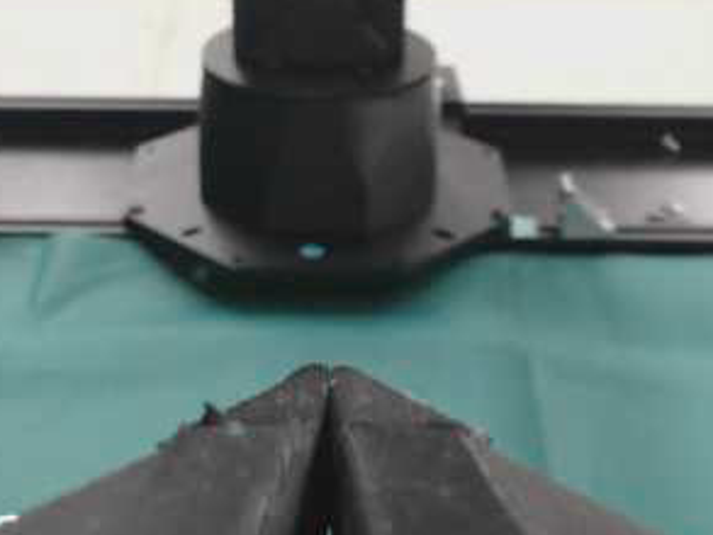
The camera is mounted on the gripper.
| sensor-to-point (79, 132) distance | 849 mm. |
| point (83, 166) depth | 822 mm. |
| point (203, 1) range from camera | 3061 mm. |
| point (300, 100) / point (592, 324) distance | 163 mm. |
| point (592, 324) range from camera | 693 mm. |
